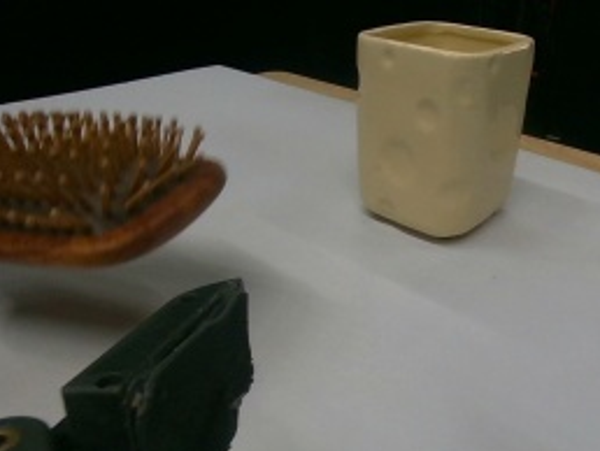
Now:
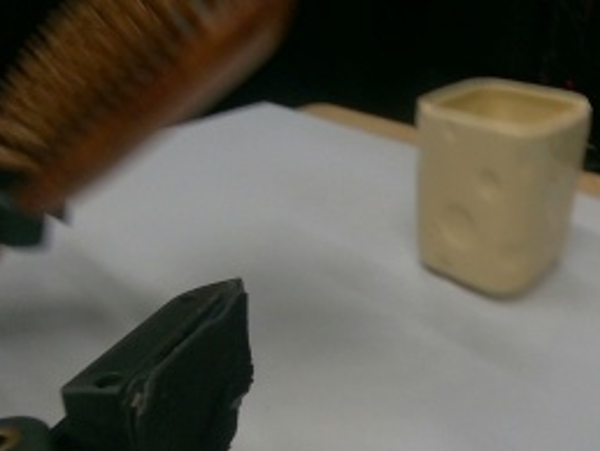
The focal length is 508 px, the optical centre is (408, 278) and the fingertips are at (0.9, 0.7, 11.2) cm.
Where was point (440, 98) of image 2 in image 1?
[380, 30]
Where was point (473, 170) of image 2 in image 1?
[411, 100]
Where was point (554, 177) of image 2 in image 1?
[495, 110]
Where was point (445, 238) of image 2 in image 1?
[386, 178]
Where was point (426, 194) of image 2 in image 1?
[366, 130]
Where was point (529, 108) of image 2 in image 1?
[472, 43]
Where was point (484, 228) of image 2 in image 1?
[424, 162]
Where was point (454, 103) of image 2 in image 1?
[395, 37]
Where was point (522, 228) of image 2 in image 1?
[462, 164]
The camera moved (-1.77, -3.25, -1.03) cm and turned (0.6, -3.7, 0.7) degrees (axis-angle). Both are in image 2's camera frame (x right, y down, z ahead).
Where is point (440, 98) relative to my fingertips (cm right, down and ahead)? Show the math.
Same point in image 1: (380, 30)
Lens distortion: small
With the camera's turn undone = (380, 30) rotated by (-0.6, 3.7, -0.7) degrees = (410, 37)
Parallax in y = 37 - 98 = -61 px
Pixels from centre = 37 - 278 = -241 px
Depth = (focal length * move down - pixels from centre * move ahead) / parallax = (508 * (-3.25) - (-241) * (-1.03)) / (-61) = (-1651 - 248.23) / (-61) = -1899.23 / (-61) = 31.1 cm
Right of the camera = (x - centre x) * depth / focal length = (440 - 408) * 31.1 / 508 = 2.0 cm
Down from the camera = (y - centre y) * depth / focal length = (98 - 278) * 31.1 / 508 = -11.0 cm
Offset = (right, down, depth) - fingertips = (2.0, -11.0, 31.1) - (0.9, 0.7, 11.2) = (1.1, -11.7, 19.9) cm
Is that point where the fingertips would close? no
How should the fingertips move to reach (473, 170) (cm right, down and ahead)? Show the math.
Same point in image 1: (411, 100)
Lens distortion: small
With the camera's turn undone = (411, 100) rotated by (-0.6, 3.7, -0.7) degrees = (442, 105)
Parallax in y = 105 - 170 = -65 px
Pixels from centre = 105 - 278 = -173 px
Depth = (focal length * move down - pixels from centre * move ahead) / parallax = (508 * (-3.25) - (-173) * (-1.03)) / (-65) = (-1651 - 178.19) / (-65) = -1829.19 / (-65) = 28.1 cm
Right of the camera = (x - centre x) * depth / focal length = (473 - 408) * 28.1 / 508 = 3.6 cm
Down from the camera = (y - centre y) * depth / focal length = (170 - 278) * 28.1 / 508 = -6.0 cm
Offset = (right, down, depth) - fingertips = (3.6, -6.0, 28.1) - (0.9, 0.7, 11.2) = (2.7, -6.7, 16.9) cm
Is that point where the fingertips would close? no
